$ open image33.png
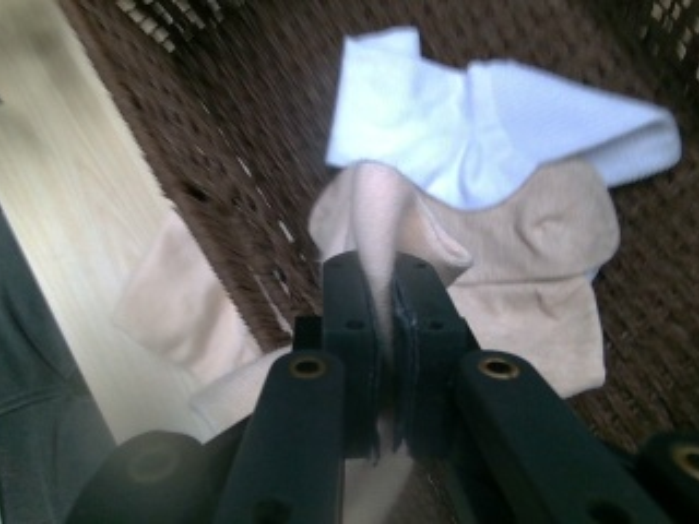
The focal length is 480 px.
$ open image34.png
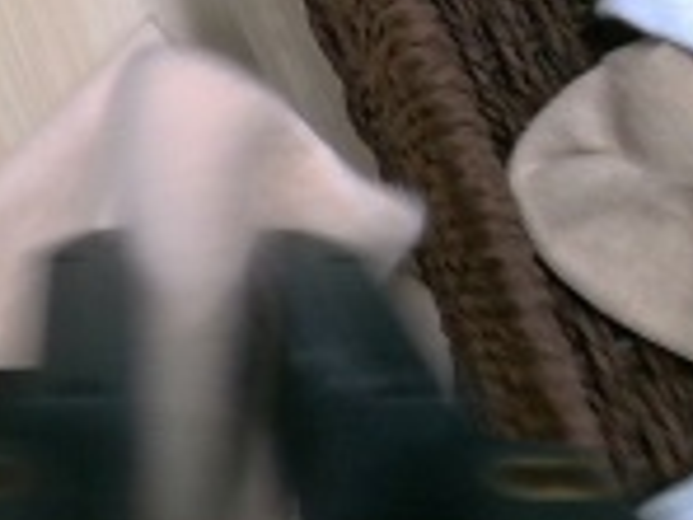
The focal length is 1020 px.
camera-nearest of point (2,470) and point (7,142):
point (2,470)
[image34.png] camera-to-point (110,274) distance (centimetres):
9.8
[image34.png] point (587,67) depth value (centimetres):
25.4
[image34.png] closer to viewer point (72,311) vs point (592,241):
point (72,311)
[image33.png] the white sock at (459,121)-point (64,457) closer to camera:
white sock at (459,121)
